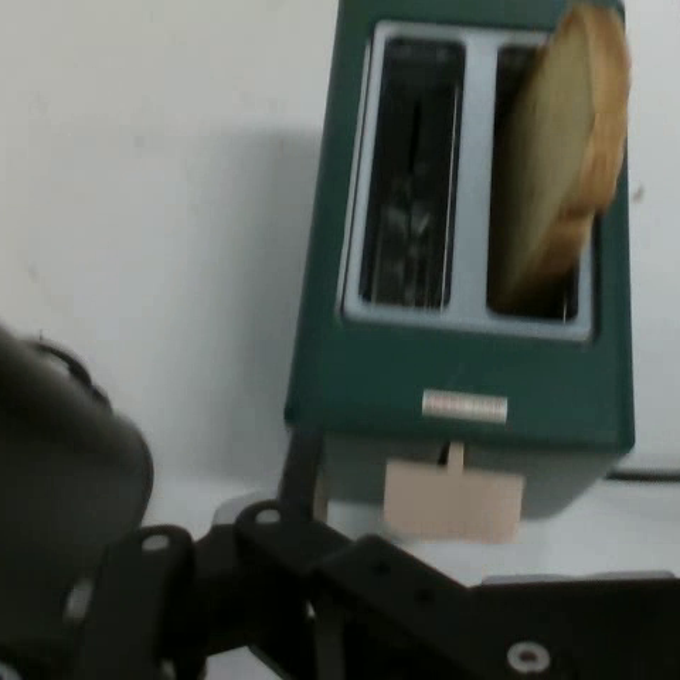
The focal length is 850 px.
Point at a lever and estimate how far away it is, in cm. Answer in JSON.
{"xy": [454, 499], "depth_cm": 32.3}
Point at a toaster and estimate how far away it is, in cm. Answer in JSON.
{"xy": [468, 363], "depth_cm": 31.7}
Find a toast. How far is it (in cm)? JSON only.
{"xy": [568, 156], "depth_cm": 31.8}
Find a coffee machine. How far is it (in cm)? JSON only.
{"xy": [0, 469], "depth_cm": 30.0}
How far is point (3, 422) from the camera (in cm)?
29.4
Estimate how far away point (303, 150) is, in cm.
55.6
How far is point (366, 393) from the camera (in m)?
0.313
